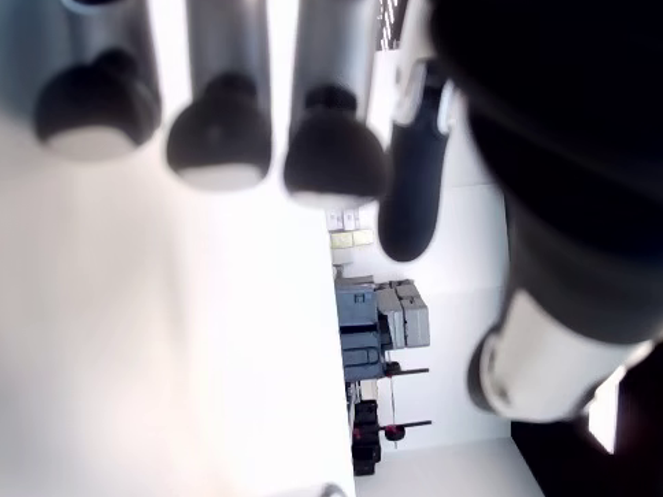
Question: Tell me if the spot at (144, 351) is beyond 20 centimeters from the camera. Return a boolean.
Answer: false

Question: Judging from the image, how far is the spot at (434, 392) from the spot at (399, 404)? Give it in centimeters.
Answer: 20.7 centimeters

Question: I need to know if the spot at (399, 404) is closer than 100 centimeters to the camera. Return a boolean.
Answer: false

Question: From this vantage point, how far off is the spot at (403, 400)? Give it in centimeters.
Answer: 303.3 centimeters

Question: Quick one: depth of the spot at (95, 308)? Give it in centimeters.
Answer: 7.9 centimeters

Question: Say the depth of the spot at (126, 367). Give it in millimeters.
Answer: 89 millimeters

